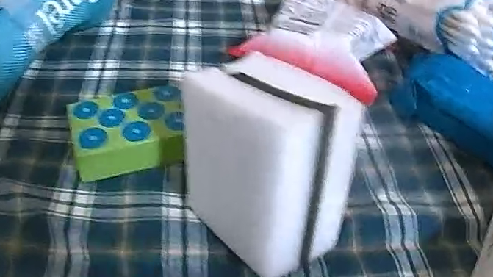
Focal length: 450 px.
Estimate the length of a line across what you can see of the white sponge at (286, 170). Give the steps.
Actual size ≈ 4.8 cm
Edges: (185, 152), (349, 182)
Size in pixels = √((349 − 185)² + (182 − 152)²) = 167 px
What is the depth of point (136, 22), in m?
0.226
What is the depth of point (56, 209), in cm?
14.7
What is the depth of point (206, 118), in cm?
11.9
